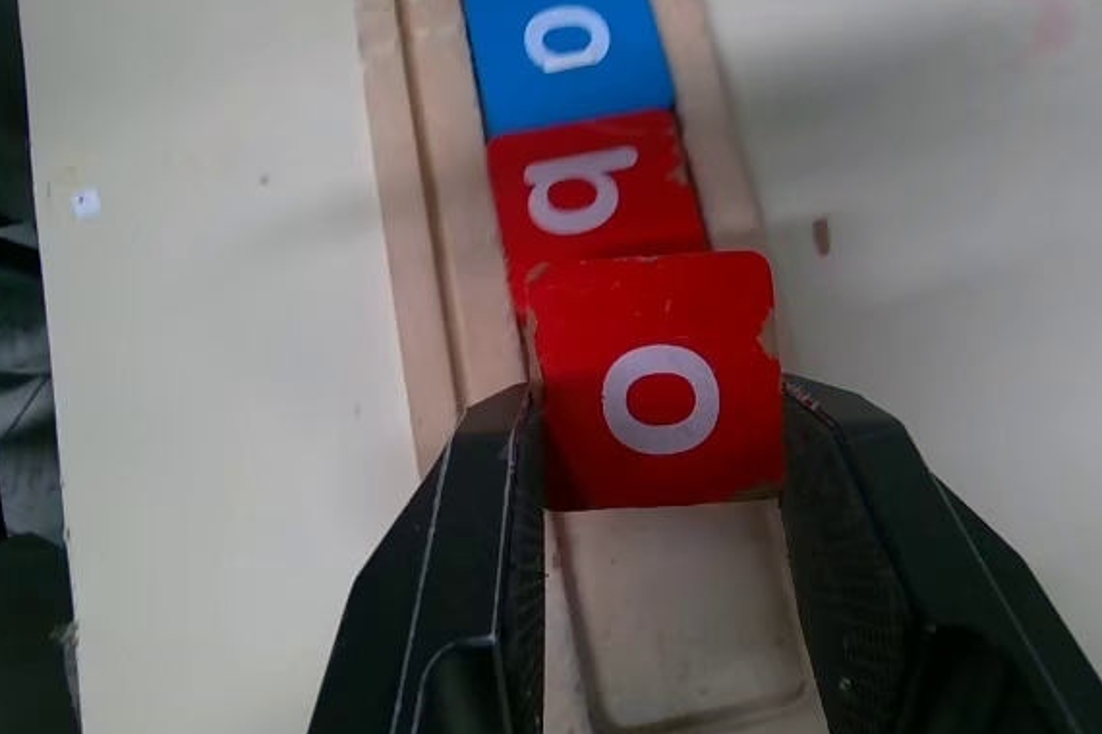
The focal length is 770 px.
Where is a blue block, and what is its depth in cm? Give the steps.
Pixel: (567, 51)
Endpoints: (474, 57), (655, 27)
Apparent size = √((655 − 474)² + (57 − 27)²) = 183 px
Actual size ≈ 3.2 cm
Distance from the camera = focal length × actual size / apparent size = 770 × 3.2 / 183 = 13.5 cm
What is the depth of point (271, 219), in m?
0.135
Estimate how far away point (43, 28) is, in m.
0.144
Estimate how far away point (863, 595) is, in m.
0.068
